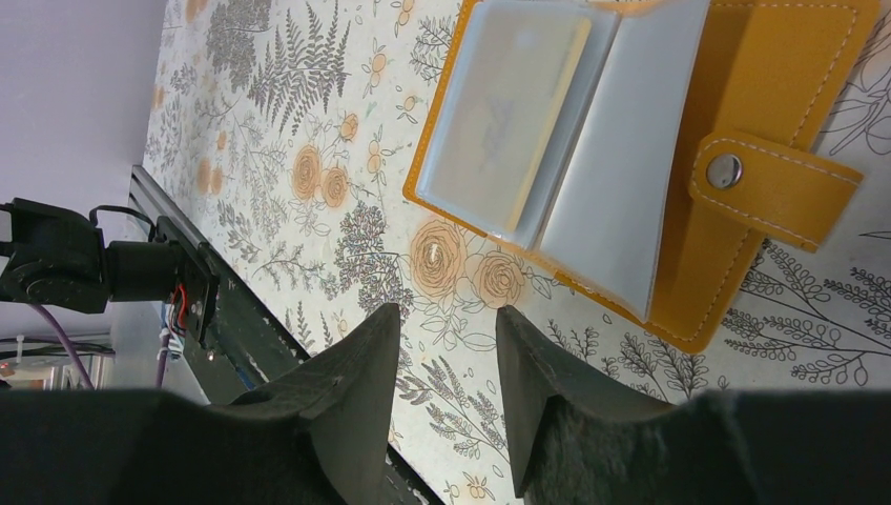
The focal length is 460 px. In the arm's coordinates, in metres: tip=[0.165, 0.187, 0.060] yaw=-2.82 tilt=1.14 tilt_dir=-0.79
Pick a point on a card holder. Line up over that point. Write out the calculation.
Card holder: at (755, 189)
Where the gripper would land: (542, 308)
Error right in the picture: about 0.082 m
Error up in the picture: about 0.034 m
Picture right, in the arm's axes = (cos(yaw), sin(yaw)) = (cos(-2.82), sin(-2.82)) = (-0.949, -0.316)
Picture up, in the arm's axes = (-sin(yaw), cos(yaw)) = (0.316, -0.949)
Move = error right * picture right + error up * picture up = 0.082 * (-0.949, -0.316) + 0.034 * (0.316, -0.949) = (-0.067, -0.058) m
Goal = tip + move = (0.165, 0.187) + (-0.067, -0.058) = (0.098, 0.129) m
Length of the move = sqrt((-0.067)^2 + (-0.058)^2) = 0.089 m
Lined up before the move (within 0.02 m)? 0.089 >= 0.02, so no
